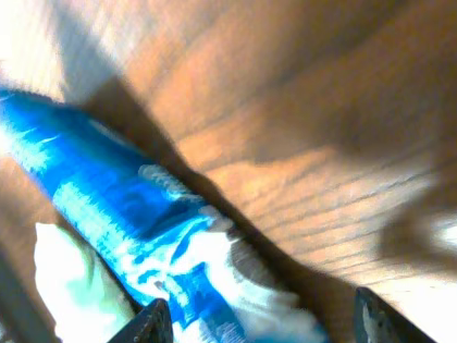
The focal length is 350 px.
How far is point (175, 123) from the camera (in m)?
0.14
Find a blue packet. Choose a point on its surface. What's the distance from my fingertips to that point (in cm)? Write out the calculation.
Where the fingertips would meet: at (251, 324), depth: about 9.5 cm
Blue packet: at (254, 342), depth: about 11.3 cm
Ahead = object depth - fingertip depth = 11.3 - 9.5 = 1.8 cm
Right of the fingertips: about 0.1 cm
Down from the fingertips: about 1.3 cm
Total distance = sqrt(ahead^2 + right^2 + down^2) = sqrt(1.8^2 + 0.1^2 + 1.3^2) = 2.2 cm
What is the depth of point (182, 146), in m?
0.14
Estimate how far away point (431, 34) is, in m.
0.07
